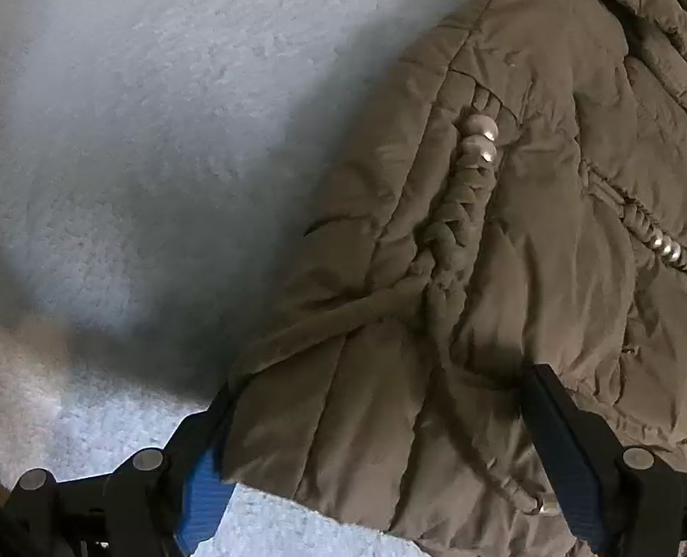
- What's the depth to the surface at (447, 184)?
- 11.7 cm or so.
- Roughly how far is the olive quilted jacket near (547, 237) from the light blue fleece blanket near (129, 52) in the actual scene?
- Approximately 14.7 cm.
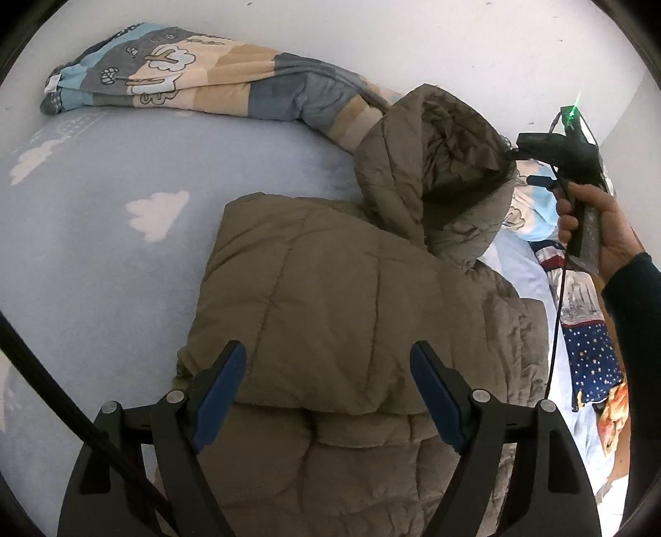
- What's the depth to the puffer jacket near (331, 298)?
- 17.0 cm or so.
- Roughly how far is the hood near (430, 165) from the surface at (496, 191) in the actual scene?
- Approximately 11.8 cm.
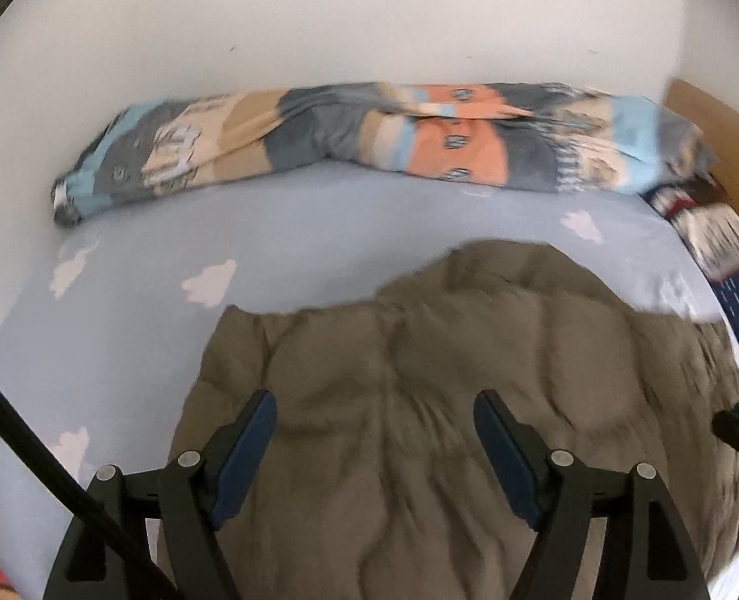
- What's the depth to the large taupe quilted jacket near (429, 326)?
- 16.4 cm or so.
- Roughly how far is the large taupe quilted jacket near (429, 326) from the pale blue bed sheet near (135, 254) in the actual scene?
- Approximately 50.3 cm.
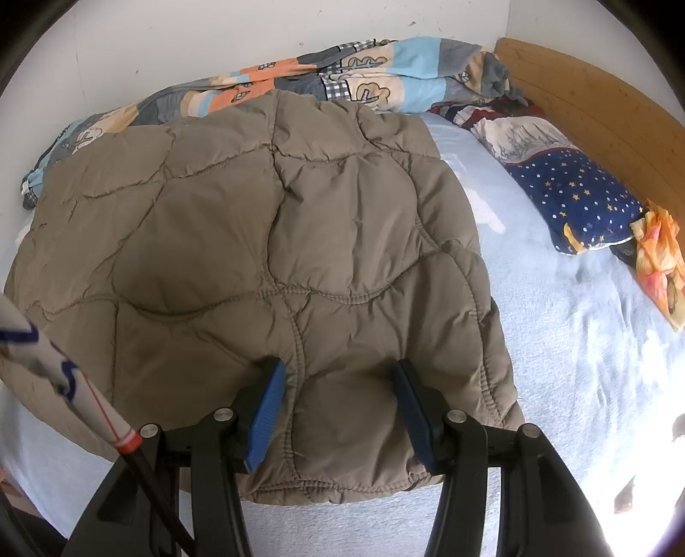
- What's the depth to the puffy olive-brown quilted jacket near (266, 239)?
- 13.3 cm or so.
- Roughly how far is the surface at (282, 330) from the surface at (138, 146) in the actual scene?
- Approximately 21.3 cm.
